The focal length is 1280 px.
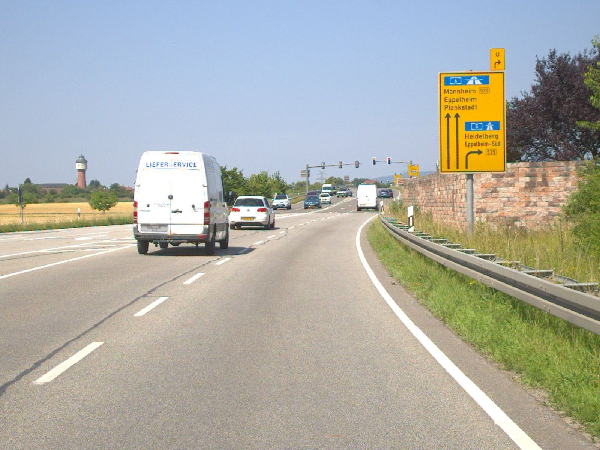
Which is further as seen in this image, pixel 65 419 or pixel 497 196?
pixel 497 196

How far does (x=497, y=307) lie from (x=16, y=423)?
7.51m

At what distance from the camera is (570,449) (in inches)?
312

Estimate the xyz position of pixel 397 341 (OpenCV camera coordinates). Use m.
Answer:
(1.05, 1.24, 13.80)

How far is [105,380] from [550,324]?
4525mm

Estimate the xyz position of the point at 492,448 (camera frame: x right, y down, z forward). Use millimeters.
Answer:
(1188, 1370, 7948)

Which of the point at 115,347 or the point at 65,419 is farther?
the point at 115,347

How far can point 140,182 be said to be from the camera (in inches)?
1227

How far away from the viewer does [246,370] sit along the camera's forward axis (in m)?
11.4

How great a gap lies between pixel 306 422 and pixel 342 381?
1.94 m

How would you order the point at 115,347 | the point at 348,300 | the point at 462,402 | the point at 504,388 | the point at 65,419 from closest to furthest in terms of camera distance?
the point at 65,419, the point at 462,402, the point at 504,388, the point at 115,347, the point at 348,300

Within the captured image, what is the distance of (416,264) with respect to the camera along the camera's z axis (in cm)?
2658

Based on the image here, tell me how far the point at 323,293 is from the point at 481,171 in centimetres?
1772

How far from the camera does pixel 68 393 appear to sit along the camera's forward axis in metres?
10.0

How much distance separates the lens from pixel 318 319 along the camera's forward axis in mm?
16096

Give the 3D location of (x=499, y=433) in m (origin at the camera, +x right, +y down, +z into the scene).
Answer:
(1.30, 1.35, 8.37)

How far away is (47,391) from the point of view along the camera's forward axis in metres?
10.1

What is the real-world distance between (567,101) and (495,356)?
3466cm

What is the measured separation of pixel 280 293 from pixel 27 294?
3873mm

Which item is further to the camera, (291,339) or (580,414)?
(291,339)

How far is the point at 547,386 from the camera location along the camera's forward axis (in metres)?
10.4

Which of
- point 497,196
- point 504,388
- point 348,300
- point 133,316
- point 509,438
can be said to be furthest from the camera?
point 497,196

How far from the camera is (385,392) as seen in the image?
1013 centimetres
